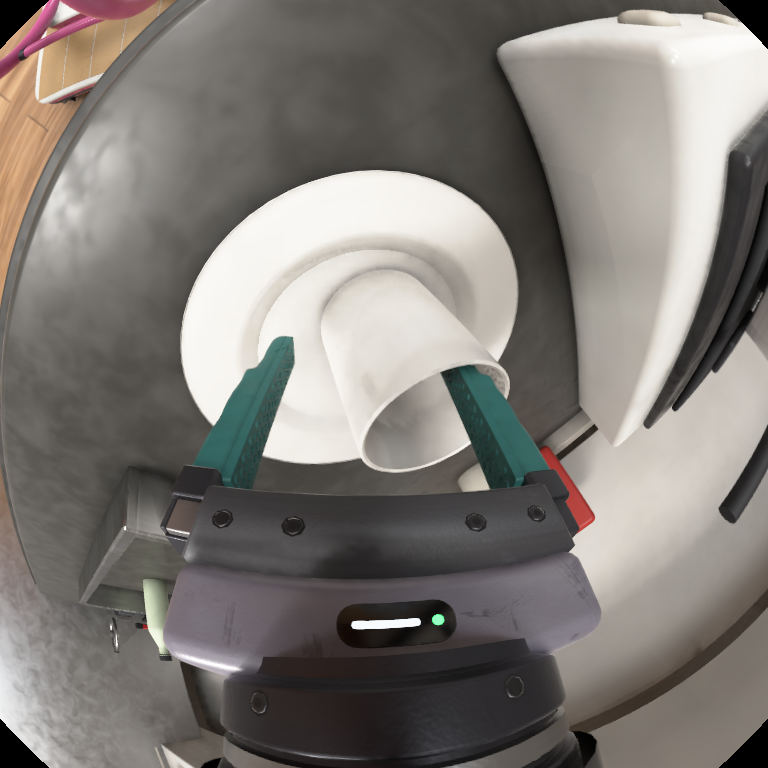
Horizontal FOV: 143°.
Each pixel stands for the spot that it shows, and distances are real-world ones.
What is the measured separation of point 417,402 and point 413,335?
0.297 feet

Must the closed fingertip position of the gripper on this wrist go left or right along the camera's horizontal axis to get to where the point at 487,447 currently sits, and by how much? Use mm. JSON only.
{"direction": "right", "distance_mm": 45}

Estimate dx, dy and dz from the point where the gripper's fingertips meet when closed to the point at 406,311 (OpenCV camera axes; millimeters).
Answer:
(21, -21, -7)

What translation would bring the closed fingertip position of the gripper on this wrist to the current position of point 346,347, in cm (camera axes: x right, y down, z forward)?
(-1.2, -0.3, 0.2)

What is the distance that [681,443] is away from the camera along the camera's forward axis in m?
0.493

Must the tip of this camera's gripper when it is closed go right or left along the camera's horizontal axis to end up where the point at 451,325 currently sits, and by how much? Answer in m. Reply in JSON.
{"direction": "right", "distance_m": 0.044}

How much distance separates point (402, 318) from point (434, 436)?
0.298ft

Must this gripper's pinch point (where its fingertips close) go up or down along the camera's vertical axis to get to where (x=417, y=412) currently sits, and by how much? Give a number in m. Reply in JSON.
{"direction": "down", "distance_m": 0.039}

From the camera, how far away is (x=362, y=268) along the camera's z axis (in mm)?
197

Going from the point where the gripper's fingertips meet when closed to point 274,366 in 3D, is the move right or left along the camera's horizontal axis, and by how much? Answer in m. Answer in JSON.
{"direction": "left", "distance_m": 0.039}

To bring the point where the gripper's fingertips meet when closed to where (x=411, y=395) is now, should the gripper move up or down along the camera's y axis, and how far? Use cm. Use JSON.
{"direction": "down", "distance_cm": 2.6}

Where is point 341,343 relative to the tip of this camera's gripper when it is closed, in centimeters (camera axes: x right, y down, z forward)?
(-1.6, -0.6, 0.7)

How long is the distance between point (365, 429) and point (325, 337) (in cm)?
8.5

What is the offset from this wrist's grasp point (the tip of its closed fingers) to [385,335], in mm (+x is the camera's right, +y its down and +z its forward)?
(10, -7, -15)

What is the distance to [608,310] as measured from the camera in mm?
235

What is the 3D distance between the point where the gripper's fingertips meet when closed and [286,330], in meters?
0.077

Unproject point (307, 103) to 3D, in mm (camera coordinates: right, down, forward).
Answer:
(-41, -151, 113)

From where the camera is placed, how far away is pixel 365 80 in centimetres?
11.1

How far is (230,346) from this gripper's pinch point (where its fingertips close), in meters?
0.096

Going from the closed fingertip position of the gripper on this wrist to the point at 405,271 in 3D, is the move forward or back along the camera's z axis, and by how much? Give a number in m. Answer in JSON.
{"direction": "forward", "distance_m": 0.043}
